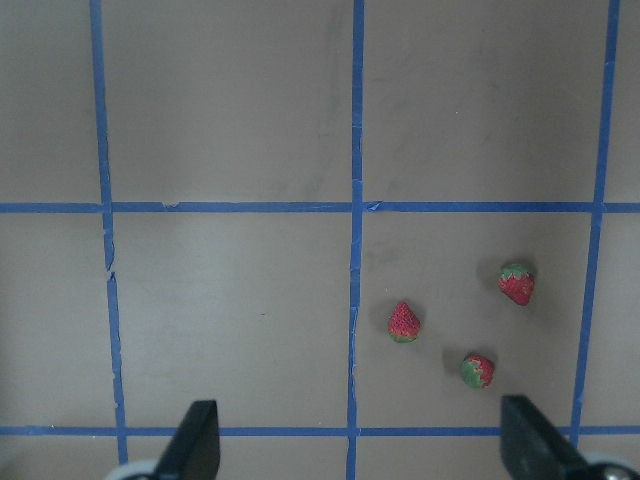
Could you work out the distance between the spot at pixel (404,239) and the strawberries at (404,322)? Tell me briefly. Approximately 3 inches.
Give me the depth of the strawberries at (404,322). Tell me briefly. Approximately 18 inches.
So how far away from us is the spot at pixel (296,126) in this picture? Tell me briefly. Somewhere near 17 inches.
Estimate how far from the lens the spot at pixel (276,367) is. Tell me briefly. About 19 inches.
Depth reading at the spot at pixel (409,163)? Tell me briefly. Roughly 18 inches.
